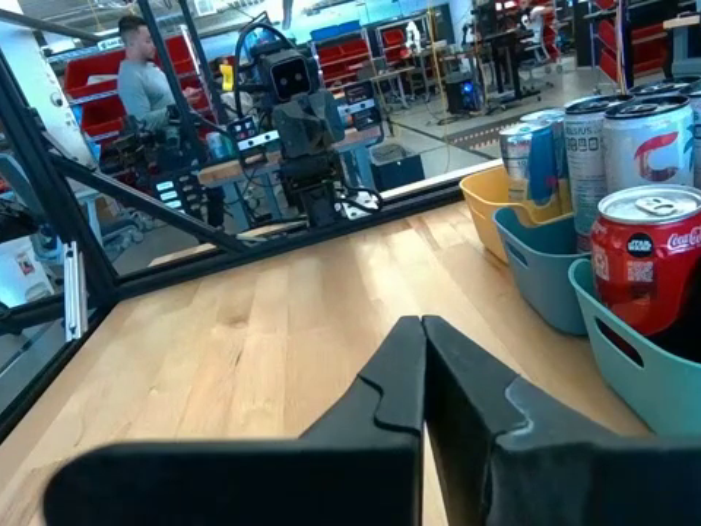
**Question:** Depth reading at the spot at <488, 412>? Report lengths in centimetres. Round it.
**Answer:** approximately 7 cm

**Question:** which one is more distant the spot at <688, 272> or the spot at <265, 424>
**Answer:** the spot at <265, 424>

**Question:** Tell me how much more distant the spot at <694, 37> is than the spot at <624, 271>. Report lengths in centimetres. Round it.
**Answer:** approximately 192 cm

**Question:** what is distance of the spot at <450, 47> to the camera
Report lengths in centimetres. Round it.
**Answer:** approximately 441 cm

**Question:** how far the spot at <624, 271> from the spot at <694, 37>
Report lengths in centimetres. Round it.
**Answer:** approximately 268 cm

